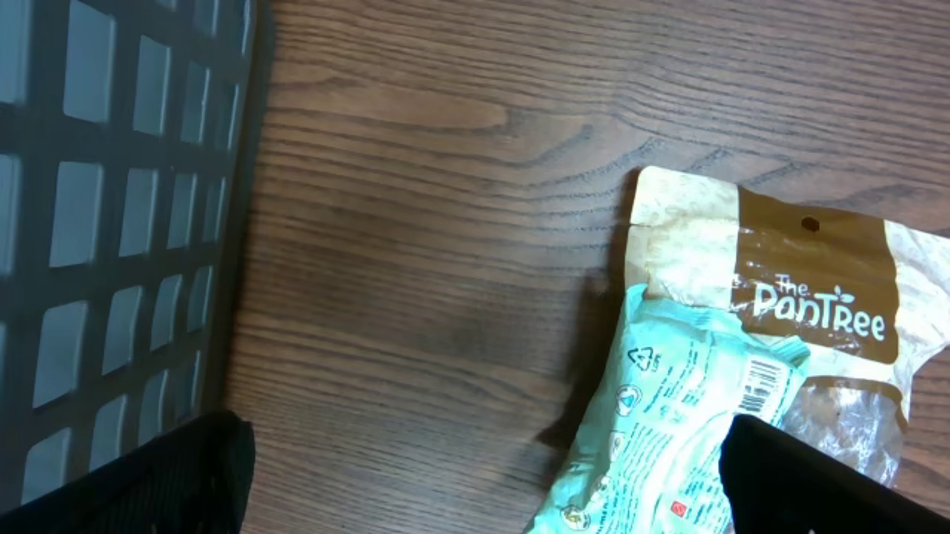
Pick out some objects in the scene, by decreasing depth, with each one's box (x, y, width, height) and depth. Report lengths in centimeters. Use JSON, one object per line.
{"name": "brown and white pouch", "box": [625, 168, 325, 317], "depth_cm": 19.4}
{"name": "light blue plastic packet", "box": [525, 285, 284, 249], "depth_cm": 18.9}
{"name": "gray plastic basket", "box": [0, 0, 266, 512], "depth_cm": 13.1}

